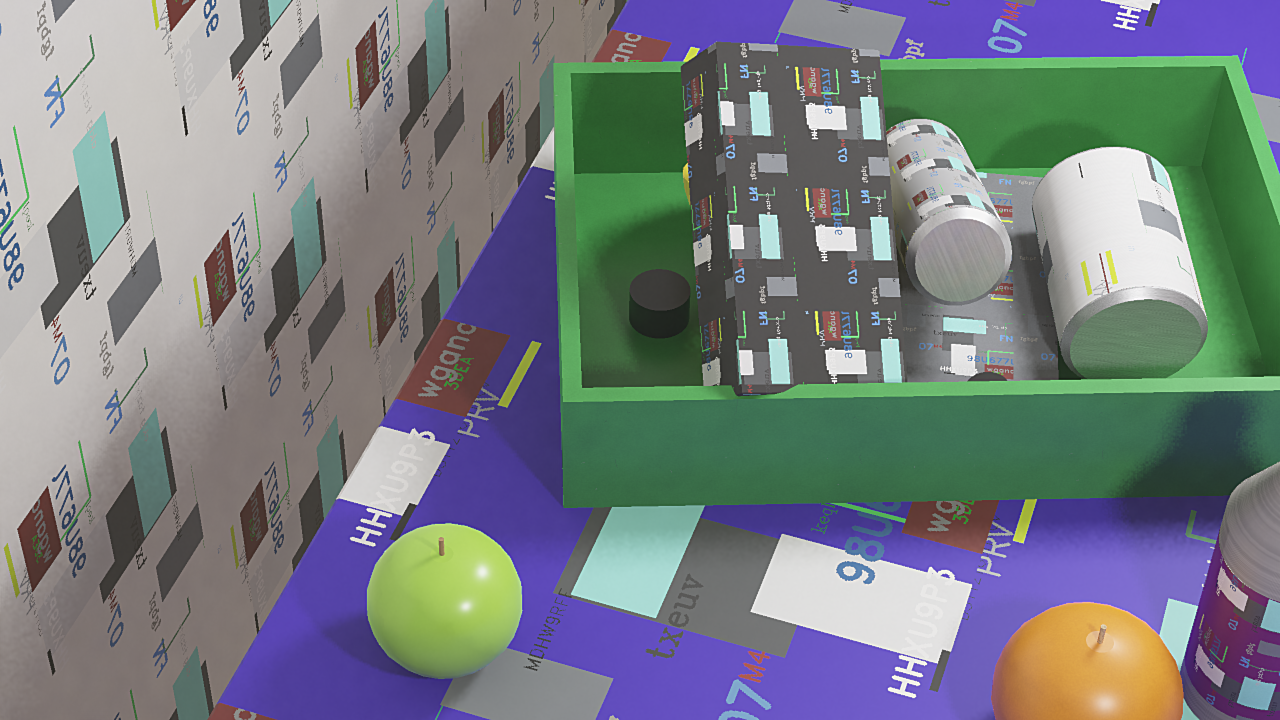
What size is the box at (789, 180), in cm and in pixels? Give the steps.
Actual size ≈ 16.7 cm
Edges: (779, 45), (805, 383)
Size in pixels = √((805 − 779)² + (383 − 45)²) = 339 px
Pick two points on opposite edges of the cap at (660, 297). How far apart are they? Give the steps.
Actual size ≈ 3.7 cm
Edges: (660, 269), (660, 338)
Size in pixels = 338 − 269 = 69 px
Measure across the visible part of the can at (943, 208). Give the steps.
Actual size ≈ 5.0 cm
Edges: (895, 233), (984, 189)
Size in pixels = √((984 − 895)² + (233 − 189)²) = 99 px
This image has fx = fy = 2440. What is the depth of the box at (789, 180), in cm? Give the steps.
Distance from the camera = focal length × actual size ÷ size in pixels = 2440 × 16.7 ÷ 339 = 120.2 cm
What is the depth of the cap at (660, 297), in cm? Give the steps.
Distance from the camera = focal length × actual size ÷ size in pixels = 2440 × 3.7 ÷ 69 = 130.8 cm
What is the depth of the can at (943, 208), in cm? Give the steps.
Distance from the camera = focal length × actual size ÷ size in pixels = 2440 × 5.0 ÷ 99 = 123.2 cm
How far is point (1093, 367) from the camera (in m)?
1.239
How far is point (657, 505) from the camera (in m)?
1.206
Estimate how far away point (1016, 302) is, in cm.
128.0
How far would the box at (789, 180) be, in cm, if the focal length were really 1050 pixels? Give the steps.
Distance from the camera = focal length × actual size ÷ size in pixels = 1050 × 16.7 ÷ 339 = 51.7 cm
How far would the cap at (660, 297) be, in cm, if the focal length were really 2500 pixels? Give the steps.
Distance from the camera = focal length × actual size ÷ size in pixels = 2500 × 3.7 ÷ 69 = 134.1 cm
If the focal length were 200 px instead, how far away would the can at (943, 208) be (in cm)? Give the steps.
Distance from the camera = focal length × actual size ÷ size in pixels = 200 × 5.0 ÷ 99 = 10.1 cm
